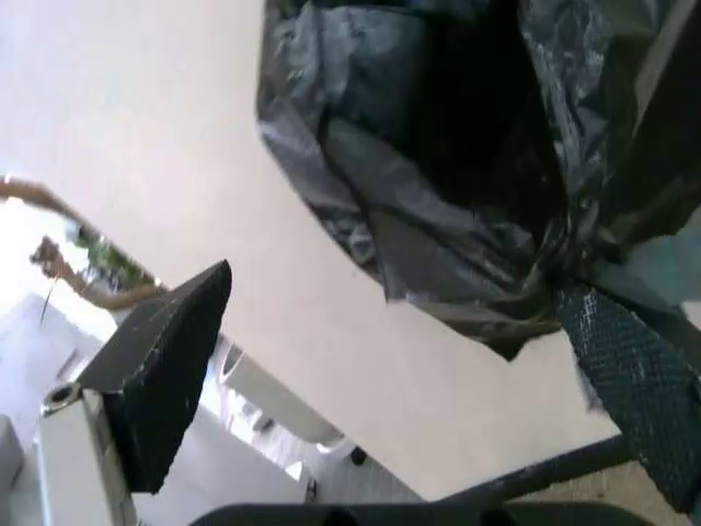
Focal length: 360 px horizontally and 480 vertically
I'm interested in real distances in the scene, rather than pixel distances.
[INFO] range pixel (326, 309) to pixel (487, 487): 43.9 cm
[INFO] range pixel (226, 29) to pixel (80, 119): 26.7 cm
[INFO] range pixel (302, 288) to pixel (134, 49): 31.5 cm
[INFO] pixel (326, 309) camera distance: 56.1 cm
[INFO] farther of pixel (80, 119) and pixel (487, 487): pixel (487, 487)
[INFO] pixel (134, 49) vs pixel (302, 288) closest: pixel (134, 49)
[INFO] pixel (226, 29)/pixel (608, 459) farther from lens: pixel (608, 459)
